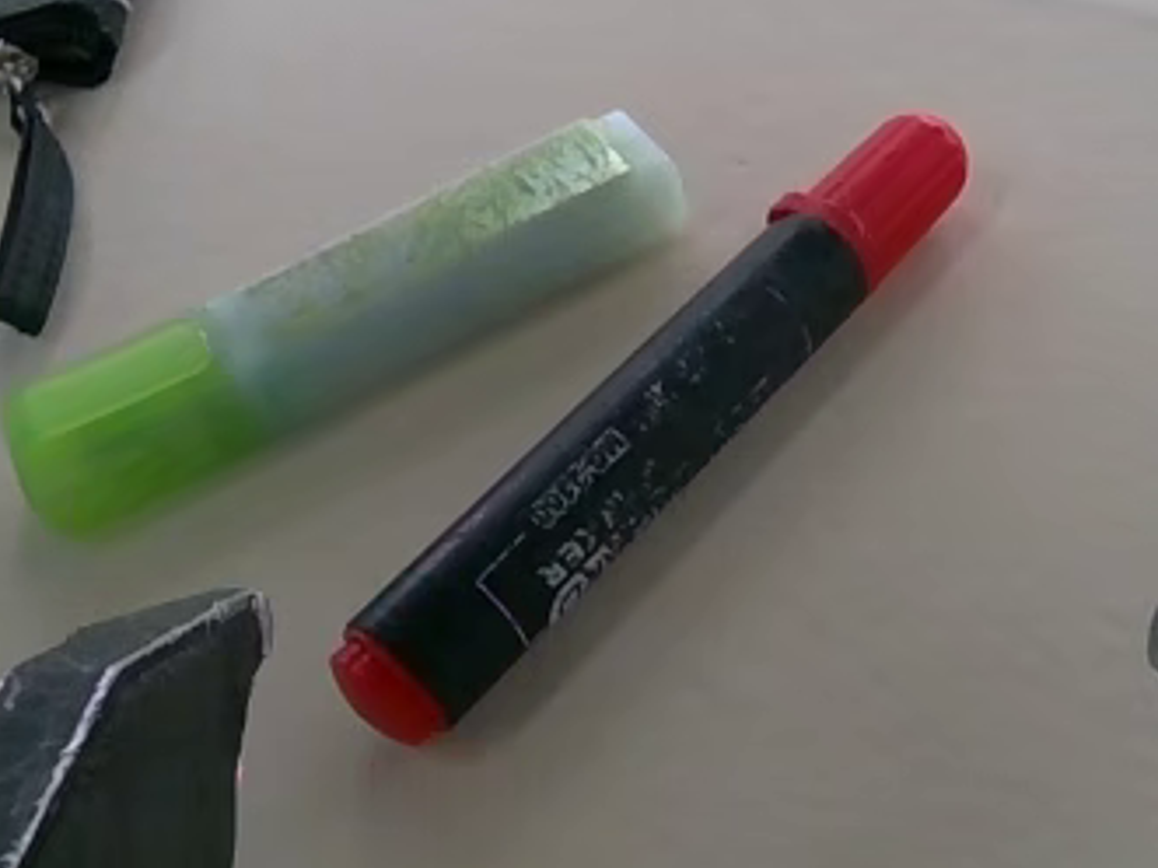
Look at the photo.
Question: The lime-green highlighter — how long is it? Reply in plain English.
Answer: The true length of the lime-green highlighter, not its pixel size, is 11.1 centimeters.

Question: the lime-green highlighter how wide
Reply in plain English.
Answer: The true width of the lime-green highlighter is 2.3 centimeters.

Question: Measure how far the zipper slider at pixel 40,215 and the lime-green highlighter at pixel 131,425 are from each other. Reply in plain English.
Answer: A string stretched from the zipper slider at pixel 40,215 to the lime-green highlighter at pixel 131,425 would measure 6.7 centimeters.

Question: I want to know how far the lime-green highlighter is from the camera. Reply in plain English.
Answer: The camera depth at the lime-green highlighter is 20.5 centimeters.

